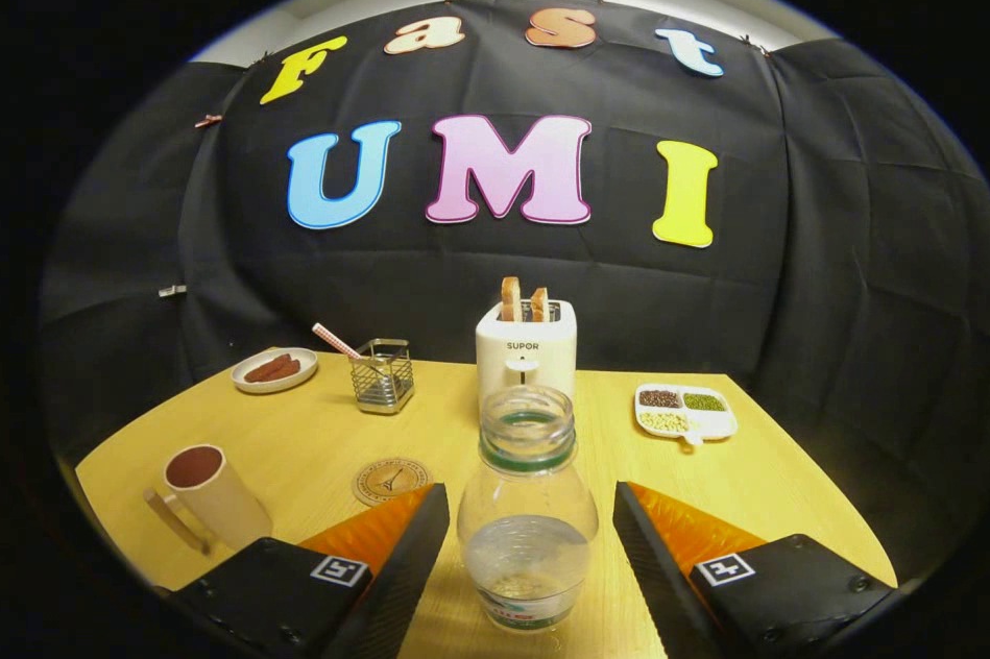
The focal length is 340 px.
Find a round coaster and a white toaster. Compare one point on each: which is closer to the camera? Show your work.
Round coaster: pixel (394, 476), depth ≈ 30.5 cm
White toaster: pixel (524, 348), depth ≈ 36.7 cm
Comparison: 30.5 < 36.7
Closer to the camera: round coaster
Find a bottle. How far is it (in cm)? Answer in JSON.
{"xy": [529, 507], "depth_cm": 11.4}
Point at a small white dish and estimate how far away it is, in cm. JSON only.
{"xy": [256, 387], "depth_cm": 48.1}
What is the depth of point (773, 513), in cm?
24.4
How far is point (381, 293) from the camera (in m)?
0.698
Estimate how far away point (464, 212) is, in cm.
63.6
